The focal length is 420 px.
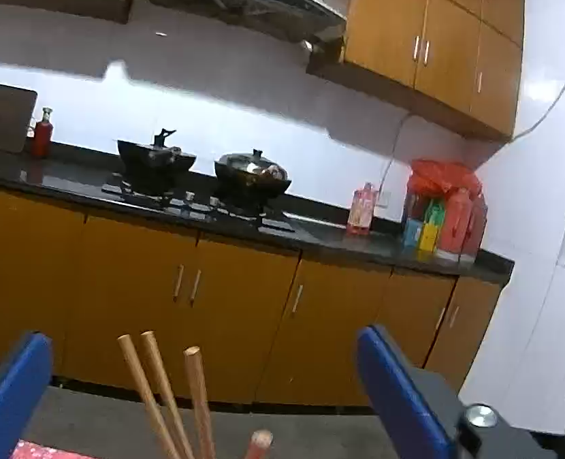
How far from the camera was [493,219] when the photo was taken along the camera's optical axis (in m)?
2.131

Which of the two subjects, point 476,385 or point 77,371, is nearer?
point 77,371

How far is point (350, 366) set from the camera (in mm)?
1741

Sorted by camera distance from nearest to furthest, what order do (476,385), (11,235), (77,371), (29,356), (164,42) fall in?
(29,356), (11,235), (77,371), (164,42), (476,385)

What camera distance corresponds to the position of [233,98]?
1897 mm

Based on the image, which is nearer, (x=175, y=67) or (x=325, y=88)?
(x=175, y=67)

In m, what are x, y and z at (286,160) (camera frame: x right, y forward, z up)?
(0.025, 2.044, 0.336)

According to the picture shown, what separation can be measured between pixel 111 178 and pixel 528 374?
2.091m

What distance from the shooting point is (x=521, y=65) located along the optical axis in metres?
1.997

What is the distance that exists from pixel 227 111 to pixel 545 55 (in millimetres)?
1775

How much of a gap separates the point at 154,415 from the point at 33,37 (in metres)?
1.912

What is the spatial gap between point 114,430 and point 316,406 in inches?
35.54

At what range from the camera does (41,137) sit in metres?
1.580

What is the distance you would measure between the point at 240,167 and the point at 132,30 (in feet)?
2.751

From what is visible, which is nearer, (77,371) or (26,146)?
(77,371)

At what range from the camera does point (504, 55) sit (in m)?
1.940

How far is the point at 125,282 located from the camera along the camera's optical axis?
134.4cm

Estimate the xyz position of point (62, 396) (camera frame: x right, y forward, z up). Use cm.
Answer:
(-78.9, 132.1, -63.8)

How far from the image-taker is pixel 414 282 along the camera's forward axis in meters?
1.746

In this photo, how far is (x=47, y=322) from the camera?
4.208 ft

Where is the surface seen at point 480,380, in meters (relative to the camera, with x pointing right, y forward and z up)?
(1.072, 1.941, -0.778)

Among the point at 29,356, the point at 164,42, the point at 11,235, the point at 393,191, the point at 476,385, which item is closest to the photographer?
the point at 29,356

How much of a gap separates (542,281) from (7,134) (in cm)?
257.1
